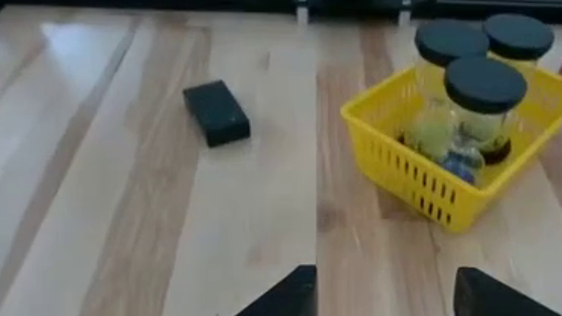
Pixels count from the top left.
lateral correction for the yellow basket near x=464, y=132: Right by 6.7 cm
